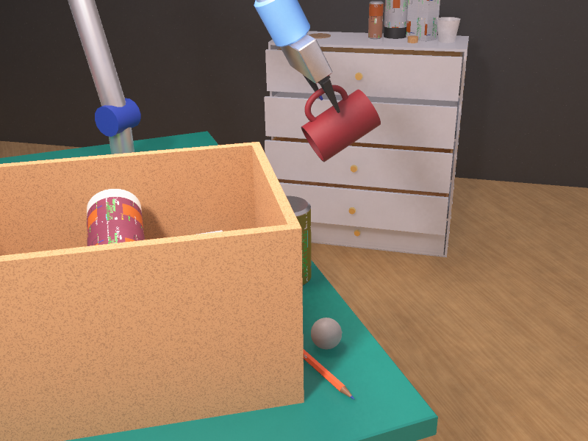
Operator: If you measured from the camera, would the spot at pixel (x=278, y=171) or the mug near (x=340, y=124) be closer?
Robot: mug near (x=340, y=124)
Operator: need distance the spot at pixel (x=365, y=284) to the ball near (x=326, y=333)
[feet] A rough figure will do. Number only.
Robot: 6
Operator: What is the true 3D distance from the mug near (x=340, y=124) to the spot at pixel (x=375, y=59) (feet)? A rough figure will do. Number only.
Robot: 5
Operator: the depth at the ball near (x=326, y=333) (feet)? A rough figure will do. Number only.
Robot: 3
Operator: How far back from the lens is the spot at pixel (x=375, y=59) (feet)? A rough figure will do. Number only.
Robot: 8
